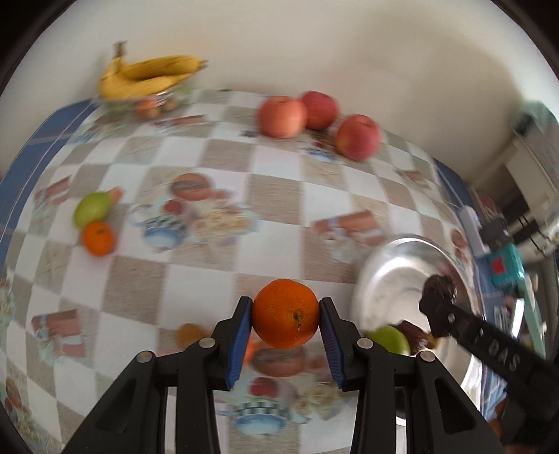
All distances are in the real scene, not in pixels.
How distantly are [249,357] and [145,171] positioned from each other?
0.786 feet

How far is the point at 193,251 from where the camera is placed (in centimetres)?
19.3

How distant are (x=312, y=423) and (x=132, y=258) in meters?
0.23

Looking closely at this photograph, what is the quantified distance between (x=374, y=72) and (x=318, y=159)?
0.846 ft

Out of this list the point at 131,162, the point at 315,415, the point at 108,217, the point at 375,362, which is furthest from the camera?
the point at 131,162

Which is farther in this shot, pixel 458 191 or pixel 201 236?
pixel 458 191

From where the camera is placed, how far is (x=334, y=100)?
0.973 ft

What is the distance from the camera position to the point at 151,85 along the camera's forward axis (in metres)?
0.21

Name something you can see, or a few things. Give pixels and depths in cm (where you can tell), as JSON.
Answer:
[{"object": "steel bowl", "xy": [391, 260], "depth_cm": 23.1}, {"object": "small orange", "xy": [99, 238], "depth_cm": 14.5}, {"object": "green fruit", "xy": [92, 209]}]

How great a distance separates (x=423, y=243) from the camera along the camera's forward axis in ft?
0.77

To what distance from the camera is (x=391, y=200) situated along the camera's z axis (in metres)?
0.28

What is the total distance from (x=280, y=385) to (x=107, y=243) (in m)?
0.21

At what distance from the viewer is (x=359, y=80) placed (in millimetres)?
316

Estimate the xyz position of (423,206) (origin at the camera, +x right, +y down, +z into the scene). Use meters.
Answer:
(0.235, -0.065, 0.302)

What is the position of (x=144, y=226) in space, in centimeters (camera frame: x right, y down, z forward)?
(-14.4, -2.0, 18.9)

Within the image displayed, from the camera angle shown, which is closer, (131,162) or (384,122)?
(131,162)

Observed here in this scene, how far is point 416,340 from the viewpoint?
0.18m

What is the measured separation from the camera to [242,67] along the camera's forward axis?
30.3 cm
